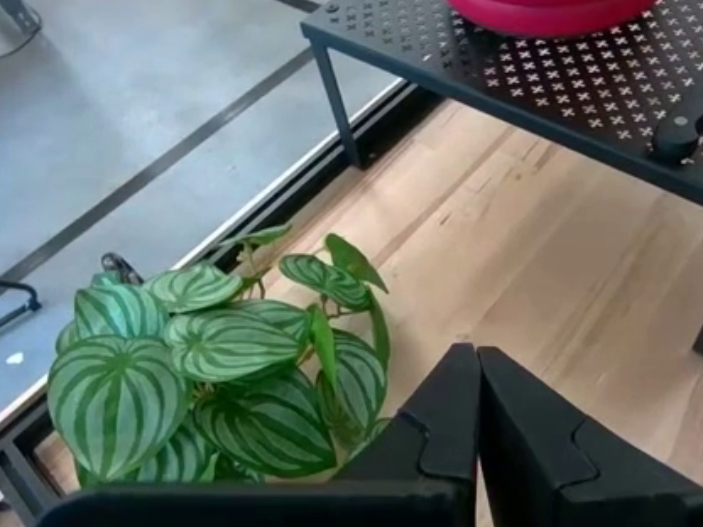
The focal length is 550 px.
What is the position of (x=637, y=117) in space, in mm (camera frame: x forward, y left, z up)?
(266, -147, 75)

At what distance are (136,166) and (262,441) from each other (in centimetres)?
191.7

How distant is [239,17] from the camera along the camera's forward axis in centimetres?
248.0

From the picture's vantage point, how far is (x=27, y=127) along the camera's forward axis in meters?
2.28

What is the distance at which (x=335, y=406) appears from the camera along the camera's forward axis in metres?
0.27

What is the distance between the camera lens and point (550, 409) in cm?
7.2

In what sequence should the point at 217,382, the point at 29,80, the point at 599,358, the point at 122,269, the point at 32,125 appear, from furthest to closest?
the point at 29,80
the point at 32,125
the point at 122,269
the point at 599,358
the point at 217,382

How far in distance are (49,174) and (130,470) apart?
2099 mm

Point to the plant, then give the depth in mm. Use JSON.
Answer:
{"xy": [217, 372], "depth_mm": 230}

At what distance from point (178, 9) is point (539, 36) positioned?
267.7cm

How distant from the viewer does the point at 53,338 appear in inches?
62.77

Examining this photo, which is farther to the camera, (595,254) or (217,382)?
(595,254)

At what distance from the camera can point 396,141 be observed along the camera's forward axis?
1.613 feet

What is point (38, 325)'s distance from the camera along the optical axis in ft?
5.38

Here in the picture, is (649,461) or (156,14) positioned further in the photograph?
(156,14)

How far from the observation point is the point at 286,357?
9.93 inches

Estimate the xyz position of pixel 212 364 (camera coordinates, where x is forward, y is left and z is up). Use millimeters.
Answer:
(233, 57, -42)

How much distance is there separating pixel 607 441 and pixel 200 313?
0.734ft
